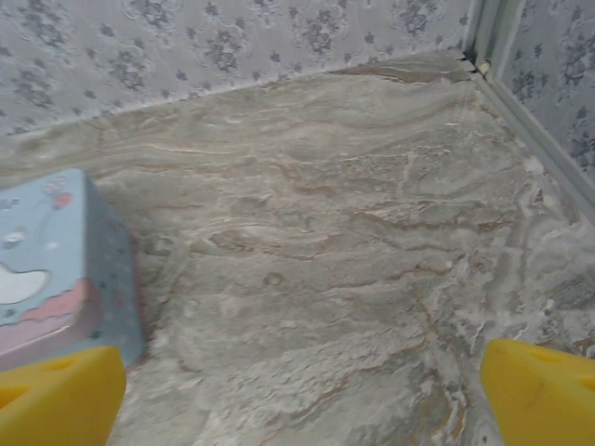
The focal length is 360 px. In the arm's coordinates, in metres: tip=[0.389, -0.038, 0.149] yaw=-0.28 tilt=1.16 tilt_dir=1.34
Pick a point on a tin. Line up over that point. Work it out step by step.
Tin: pixel (46, 269)
Where the gripper would land: below the image
Error right in the image ≈ -0.150 m
Error up in the image ≈ 0.079 m
Image right, in the arm's axes = (cos(yaw), sin(yaw)) = (cos(-0.28), sin(-0.28)) = (0.961, -0.276)
Image up, in the arm's axes = (-sin(yaw), cos(yaw)) = (0.276, 0.961)
Move = error right × image right + error up × image up = -0.150 × (0.961, -0.276) + 0.079 × (0.276, 0.961) = (-0.122, 0.117) m
New position = tip + move = (0.389, -0.038) + (-0.122, 0.117) = (0.267, 0.079) m
Distance to move = √((-0.122)² + 0.117²) = 0.169 m
Already lined up (within 0.02 m)? 0.169 ≥ 0.02, so no
